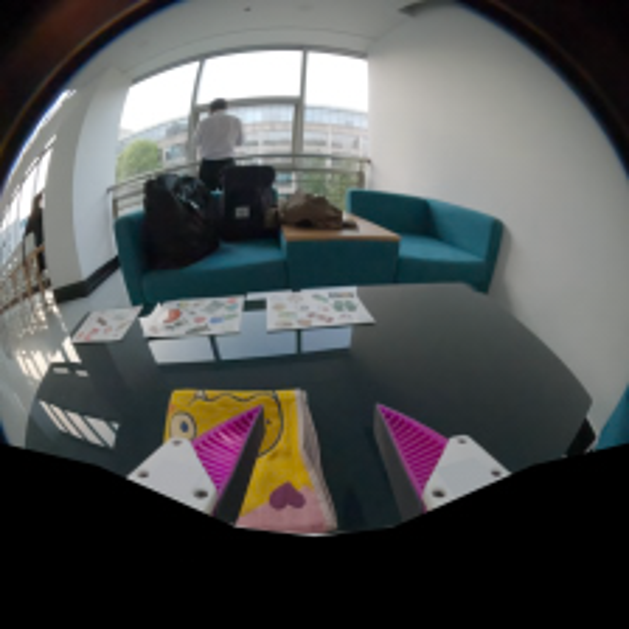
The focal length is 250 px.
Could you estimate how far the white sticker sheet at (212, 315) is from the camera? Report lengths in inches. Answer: 19.0 in.
